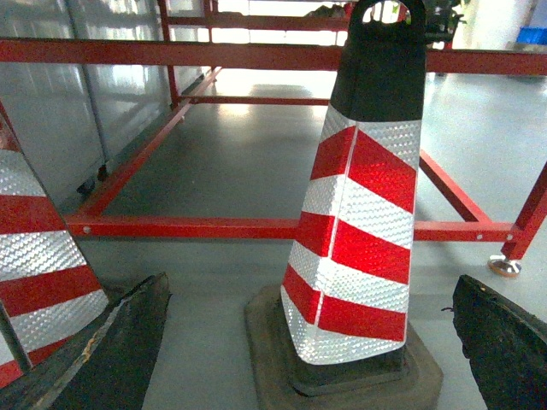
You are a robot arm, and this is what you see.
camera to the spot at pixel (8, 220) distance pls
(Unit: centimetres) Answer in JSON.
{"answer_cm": 48.3}
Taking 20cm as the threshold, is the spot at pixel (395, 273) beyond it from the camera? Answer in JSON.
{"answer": true}
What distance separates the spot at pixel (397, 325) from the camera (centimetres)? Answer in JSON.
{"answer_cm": 60.6}
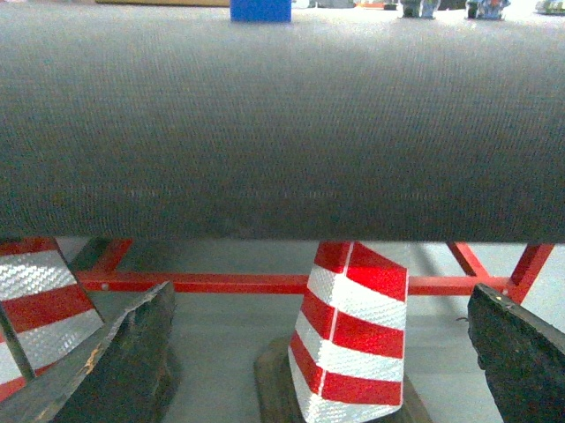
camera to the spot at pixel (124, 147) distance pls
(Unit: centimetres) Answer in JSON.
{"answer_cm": 13.0}
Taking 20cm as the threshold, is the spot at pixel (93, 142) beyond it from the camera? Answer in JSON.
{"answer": false}
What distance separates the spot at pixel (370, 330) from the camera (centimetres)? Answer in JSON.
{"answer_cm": 61.3}
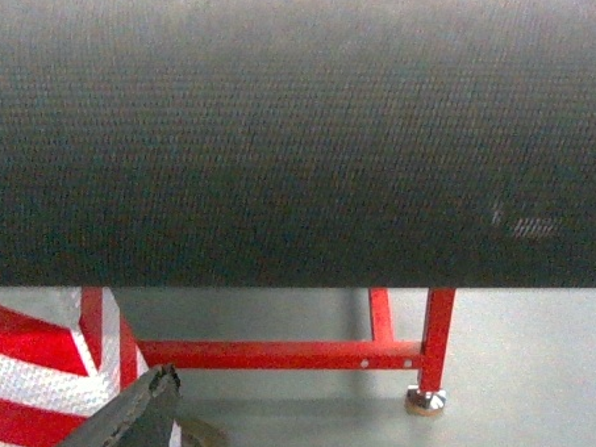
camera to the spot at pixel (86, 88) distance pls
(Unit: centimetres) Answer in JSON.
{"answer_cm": 15.0}
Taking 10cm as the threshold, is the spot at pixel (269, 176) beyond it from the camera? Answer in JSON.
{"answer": true}
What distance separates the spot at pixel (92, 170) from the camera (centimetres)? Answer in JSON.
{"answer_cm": 14.5}
